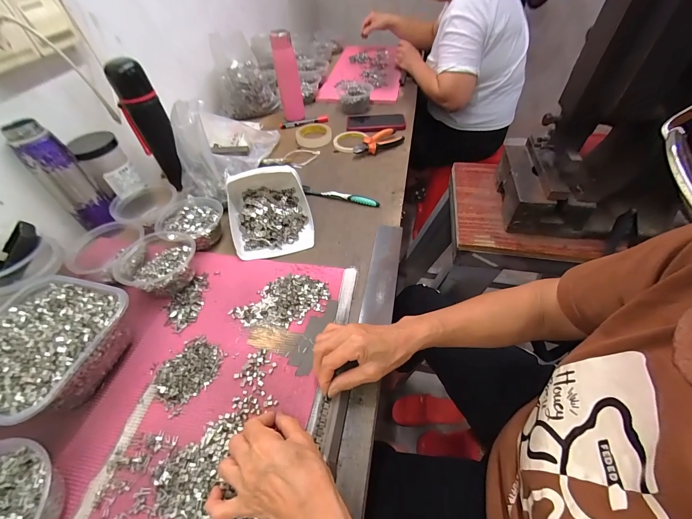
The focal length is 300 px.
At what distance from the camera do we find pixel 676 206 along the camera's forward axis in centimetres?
54.0

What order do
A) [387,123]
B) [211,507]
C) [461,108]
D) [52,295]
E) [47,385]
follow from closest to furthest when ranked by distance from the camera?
[211,507], [47,385], [52,295], [387,123], [461,108]

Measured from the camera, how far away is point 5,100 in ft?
1.550

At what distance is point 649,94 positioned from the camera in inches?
16.37

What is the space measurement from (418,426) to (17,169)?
114.7cm

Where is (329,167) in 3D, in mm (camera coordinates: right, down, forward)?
(-41, -229, 735)

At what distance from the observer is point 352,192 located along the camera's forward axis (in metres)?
0.652

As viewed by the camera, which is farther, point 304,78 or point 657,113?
point 304,78

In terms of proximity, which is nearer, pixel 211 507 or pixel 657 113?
pixel 211 507

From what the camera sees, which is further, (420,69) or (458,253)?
(420,69)

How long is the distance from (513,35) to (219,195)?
0.971 metres

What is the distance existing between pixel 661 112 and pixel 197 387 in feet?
2.497

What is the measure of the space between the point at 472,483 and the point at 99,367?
0.571 meters

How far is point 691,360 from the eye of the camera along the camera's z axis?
9.3 centimetres

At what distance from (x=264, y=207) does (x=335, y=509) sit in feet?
1.531

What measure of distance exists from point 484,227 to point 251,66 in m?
0.781

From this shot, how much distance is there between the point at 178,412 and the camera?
0.372 metres

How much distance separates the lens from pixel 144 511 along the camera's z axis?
0.309 meters

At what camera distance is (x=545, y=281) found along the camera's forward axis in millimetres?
411

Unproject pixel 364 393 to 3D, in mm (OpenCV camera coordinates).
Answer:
(24, 174, 385)

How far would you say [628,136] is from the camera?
18.47 inches

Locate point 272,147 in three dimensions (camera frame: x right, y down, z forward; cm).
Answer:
(-19.3, -29.4, 77.2)

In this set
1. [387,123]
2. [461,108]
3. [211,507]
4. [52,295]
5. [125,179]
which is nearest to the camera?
[211,507]
